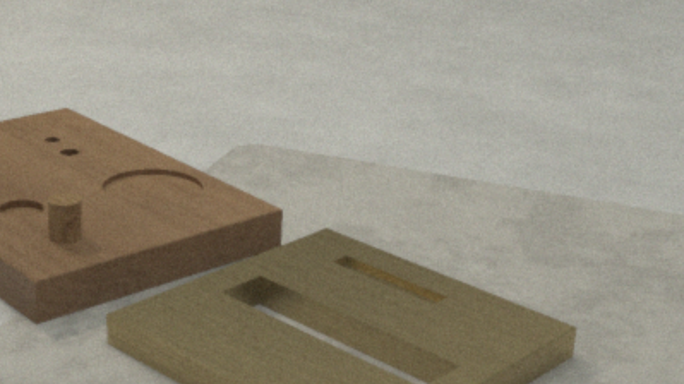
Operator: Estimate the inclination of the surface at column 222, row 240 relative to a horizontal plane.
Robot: Approx. 90 degrees.
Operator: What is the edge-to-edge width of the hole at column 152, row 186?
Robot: Approx. 0.05 m.
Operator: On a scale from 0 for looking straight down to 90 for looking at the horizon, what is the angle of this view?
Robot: Approx. 69 degrees.
